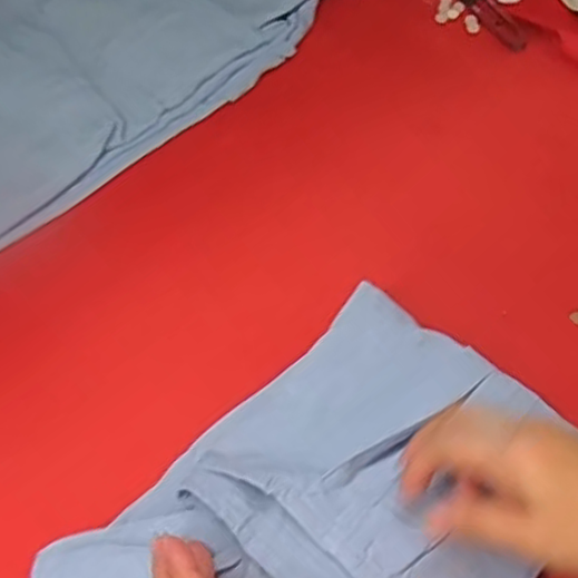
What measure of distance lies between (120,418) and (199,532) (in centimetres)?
15.8

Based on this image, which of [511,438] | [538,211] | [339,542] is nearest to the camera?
[511,438]

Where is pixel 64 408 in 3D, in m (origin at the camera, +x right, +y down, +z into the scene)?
(-0.152, 0.083, 0.532)

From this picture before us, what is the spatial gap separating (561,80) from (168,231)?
34.7cm

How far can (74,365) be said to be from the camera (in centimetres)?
54.6

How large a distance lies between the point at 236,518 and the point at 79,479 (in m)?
0.160

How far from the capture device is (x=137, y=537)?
40.9 centimetres

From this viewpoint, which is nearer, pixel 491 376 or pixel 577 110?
pixel 491 376

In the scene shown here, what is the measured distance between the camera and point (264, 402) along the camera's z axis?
0.462 metres

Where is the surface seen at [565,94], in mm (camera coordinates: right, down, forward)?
(229, -161, 618)

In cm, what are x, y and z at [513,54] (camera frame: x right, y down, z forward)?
(19.4, -20.2, 64.9)

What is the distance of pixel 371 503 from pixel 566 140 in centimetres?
34.8

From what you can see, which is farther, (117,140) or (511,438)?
(117,140)

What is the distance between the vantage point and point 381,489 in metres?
0.405

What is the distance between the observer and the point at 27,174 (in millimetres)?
599

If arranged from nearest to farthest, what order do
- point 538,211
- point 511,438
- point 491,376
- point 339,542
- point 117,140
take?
1. point 511,438
2. point 339,542
3. point 491,376
4. point 538,211
5. point 117,140

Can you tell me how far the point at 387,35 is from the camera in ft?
2.246

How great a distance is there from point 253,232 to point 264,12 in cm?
21.1

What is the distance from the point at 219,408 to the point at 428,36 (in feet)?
1.243

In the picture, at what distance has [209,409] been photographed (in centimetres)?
55.3

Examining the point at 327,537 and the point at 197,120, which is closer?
the point at 327,537

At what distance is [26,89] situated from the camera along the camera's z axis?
65.5cm

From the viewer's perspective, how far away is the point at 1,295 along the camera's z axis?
1.827ft
